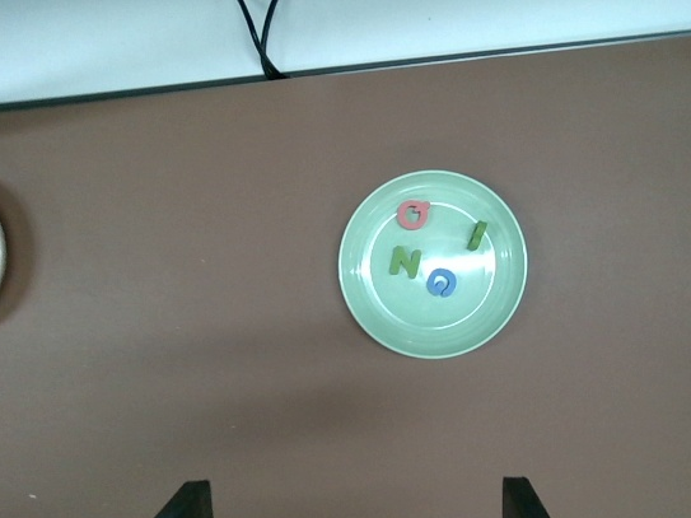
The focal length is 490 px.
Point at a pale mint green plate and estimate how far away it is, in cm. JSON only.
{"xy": [419, 323], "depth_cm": 53.6}
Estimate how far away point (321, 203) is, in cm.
54.7
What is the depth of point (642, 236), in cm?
52.9
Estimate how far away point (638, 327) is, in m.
0.532
